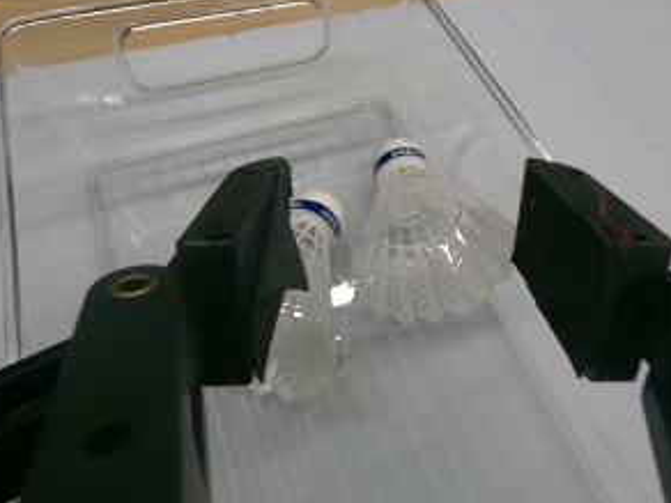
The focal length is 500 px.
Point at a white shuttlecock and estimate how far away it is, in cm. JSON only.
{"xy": [306, 354], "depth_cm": 19.4}
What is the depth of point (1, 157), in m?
0.143
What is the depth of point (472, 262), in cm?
20.4
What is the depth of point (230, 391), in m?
0.187
